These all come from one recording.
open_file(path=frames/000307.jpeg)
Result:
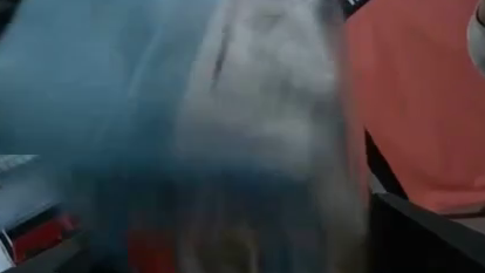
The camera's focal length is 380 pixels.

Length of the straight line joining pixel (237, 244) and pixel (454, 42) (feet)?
8 ft

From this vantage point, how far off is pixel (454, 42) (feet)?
7 ft

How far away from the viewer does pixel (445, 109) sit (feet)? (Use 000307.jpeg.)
8 ft

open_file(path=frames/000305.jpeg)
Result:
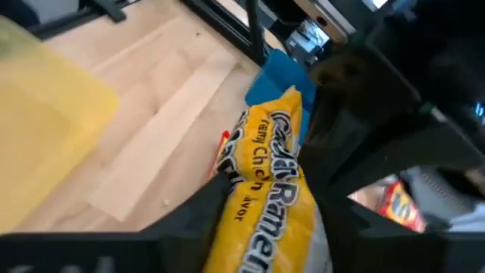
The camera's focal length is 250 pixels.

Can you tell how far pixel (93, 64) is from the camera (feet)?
1 ft

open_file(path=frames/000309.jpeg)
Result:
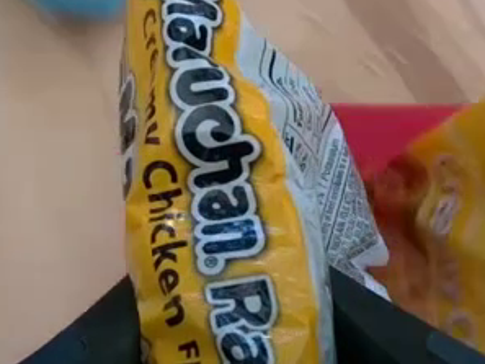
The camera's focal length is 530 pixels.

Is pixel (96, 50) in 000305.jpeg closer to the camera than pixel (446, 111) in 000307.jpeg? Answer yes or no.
Yes

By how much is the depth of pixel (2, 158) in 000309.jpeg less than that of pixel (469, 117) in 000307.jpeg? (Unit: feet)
7 ft

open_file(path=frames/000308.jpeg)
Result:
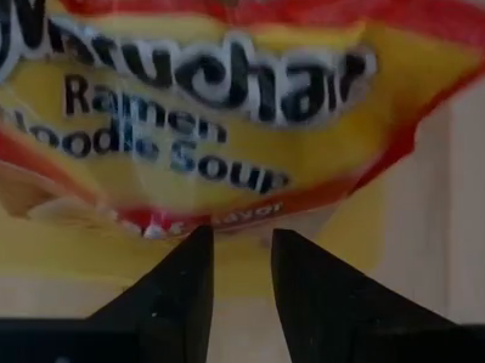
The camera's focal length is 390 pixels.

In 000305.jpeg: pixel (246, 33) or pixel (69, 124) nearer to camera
Pixel (69, 124)

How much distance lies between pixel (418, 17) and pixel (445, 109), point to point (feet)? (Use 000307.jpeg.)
2 ft

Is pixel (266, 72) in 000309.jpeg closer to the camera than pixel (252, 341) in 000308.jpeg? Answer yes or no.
Yes

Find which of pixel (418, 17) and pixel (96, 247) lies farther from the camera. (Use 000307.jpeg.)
Pixel (418, 17)

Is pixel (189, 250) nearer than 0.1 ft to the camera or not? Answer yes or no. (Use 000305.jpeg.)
No

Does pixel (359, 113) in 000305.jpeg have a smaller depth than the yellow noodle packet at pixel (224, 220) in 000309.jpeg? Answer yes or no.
No

